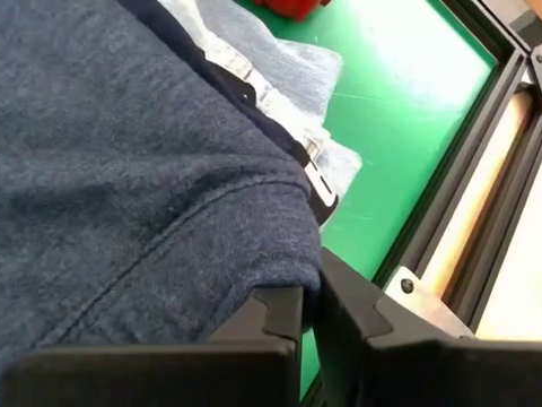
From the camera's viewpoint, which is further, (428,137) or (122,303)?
(428,137)

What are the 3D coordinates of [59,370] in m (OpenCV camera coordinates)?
(-0.020, 0.016, 0.034)

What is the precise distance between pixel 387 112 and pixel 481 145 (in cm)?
8.2

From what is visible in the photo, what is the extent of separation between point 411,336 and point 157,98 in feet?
0.407

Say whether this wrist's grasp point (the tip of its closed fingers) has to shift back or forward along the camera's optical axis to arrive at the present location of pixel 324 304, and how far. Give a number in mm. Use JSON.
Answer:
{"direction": "back", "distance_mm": 24}

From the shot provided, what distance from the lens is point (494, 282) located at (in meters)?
0.261

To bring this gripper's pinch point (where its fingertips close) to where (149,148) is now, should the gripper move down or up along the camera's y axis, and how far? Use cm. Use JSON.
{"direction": "up", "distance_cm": 3.9}

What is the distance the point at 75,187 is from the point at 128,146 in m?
0.024

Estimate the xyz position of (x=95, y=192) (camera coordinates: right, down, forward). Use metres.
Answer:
(-0.063, -0.004, 0.131)

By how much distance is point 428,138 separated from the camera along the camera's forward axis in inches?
11.64

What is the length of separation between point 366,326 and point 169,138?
104mm

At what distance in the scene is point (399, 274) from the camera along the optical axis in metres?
0.231

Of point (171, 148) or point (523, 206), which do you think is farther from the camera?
point (523, 206)

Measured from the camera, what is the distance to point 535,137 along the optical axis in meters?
0.327

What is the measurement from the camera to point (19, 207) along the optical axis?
0.130 meters

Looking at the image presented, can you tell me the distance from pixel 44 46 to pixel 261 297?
0.464 feet

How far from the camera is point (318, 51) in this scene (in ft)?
0.717

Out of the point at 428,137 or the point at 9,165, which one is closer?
the point at 9,165

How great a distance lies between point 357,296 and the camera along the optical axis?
7.2 centimetres

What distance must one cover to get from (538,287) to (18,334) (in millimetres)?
336

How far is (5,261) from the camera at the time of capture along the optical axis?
12.7 cm

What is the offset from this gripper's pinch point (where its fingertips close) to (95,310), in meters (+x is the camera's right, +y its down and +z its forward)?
(-0.070, 0.017, 0.014)

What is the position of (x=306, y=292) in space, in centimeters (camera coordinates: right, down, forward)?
(0.8, 2.0, 8.3)

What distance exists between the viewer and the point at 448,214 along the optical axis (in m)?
0.264

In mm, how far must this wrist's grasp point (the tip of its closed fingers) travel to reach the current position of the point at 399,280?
141
